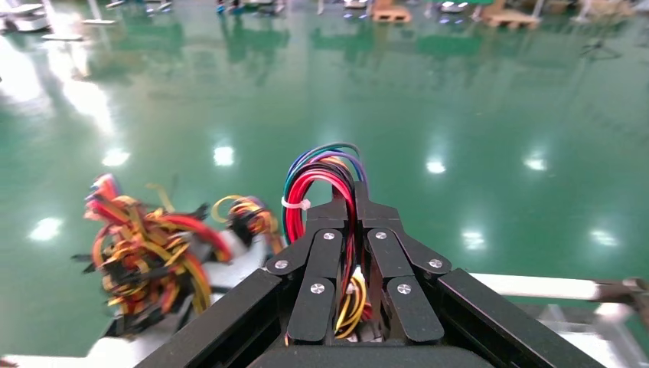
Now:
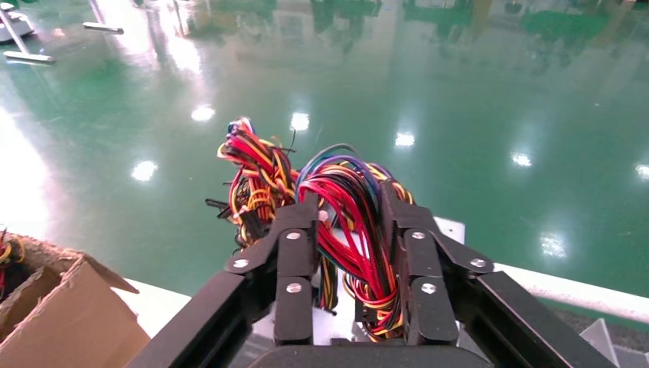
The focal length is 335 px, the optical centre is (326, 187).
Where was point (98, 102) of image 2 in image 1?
out of view
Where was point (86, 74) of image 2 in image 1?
out of view
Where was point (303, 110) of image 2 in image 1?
[224, 144]
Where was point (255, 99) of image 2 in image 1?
[170, 138]
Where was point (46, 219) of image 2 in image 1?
out of view
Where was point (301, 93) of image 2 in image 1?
[221, 127]
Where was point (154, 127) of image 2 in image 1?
[55, 180]
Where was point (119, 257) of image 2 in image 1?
[17, 335]
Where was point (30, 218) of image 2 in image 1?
out of view
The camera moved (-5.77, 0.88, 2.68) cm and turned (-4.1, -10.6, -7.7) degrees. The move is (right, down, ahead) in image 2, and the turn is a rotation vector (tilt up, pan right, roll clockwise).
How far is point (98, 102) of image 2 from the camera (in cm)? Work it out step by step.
Match in image 1: out of view, so can't triangulate
Depth: about 219.7 cm
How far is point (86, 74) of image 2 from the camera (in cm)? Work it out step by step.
Match in image 1: out of view, so can't triangulate
Depth: about 247.8 cm
